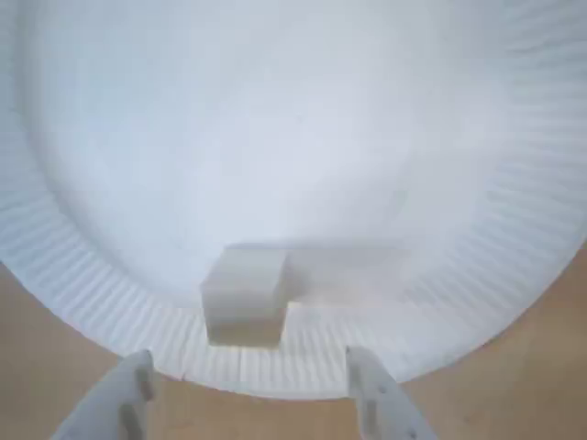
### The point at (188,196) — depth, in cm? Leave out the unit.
15.0

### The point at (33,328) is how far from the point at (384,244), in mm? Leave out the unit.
156

